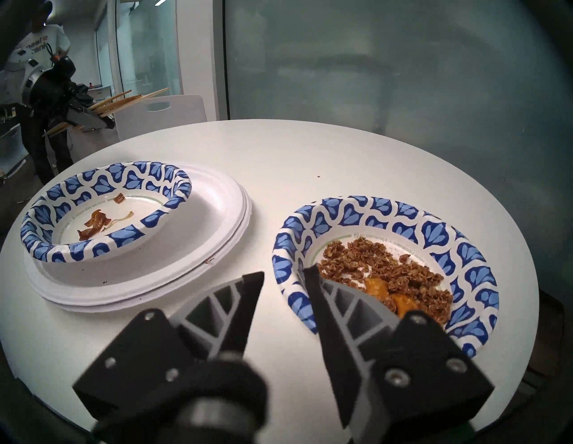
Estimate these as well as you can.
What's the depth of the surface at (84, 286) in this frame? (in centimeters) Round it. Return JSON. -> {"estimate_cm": 16}
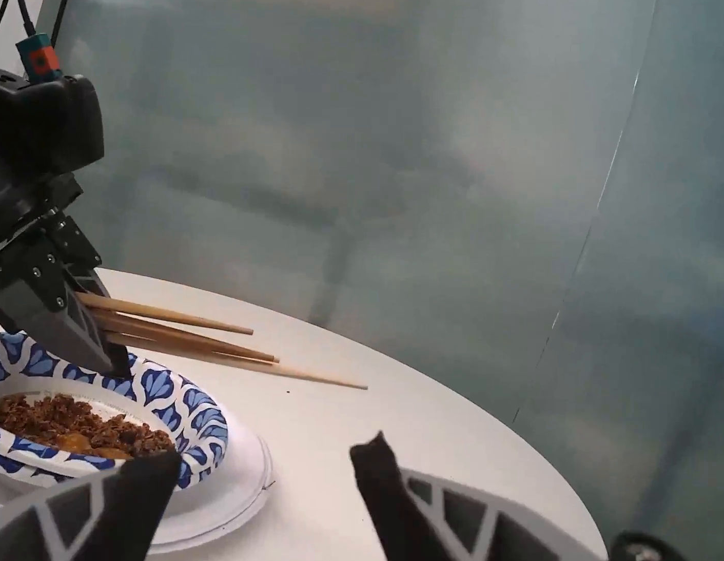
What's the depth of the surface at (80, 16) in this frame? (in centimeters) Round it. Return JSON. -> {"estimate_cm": 116}
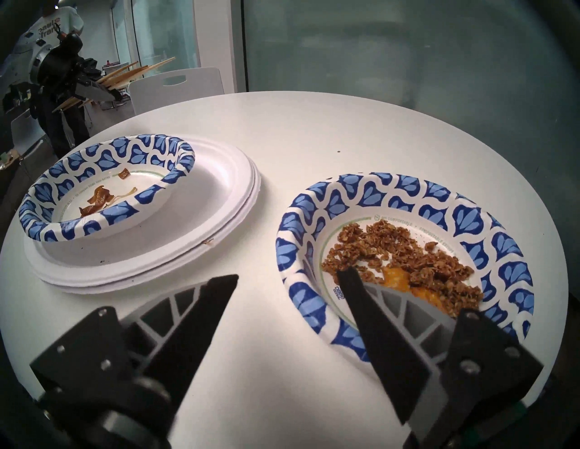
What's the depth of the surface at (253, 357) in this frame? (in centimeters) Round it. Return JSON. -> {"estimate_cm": 12}
